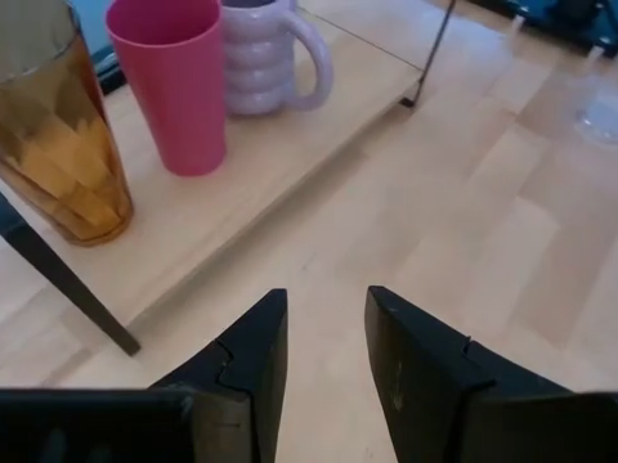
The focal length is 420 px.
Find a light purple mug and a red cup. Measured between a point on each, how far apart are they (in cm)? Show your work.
Light purple mug: pixel (263, 23), depth: about 31.8 cm
Red cup: pixel (165, 31), depth: about 29.8 cm
Offset across the image: about 7.1 cm
Depth offset = 31.8 - 29.8 = 2.0 cm
Distance = sqrt(offset across the image^2 + depth offset^2) = sqrt(7.1^2 + 2.0^2) = 7.4 cm
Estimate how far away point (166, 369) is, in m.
0.32
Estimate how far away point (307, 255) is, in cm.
38.0
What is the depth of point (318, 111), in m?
0.42
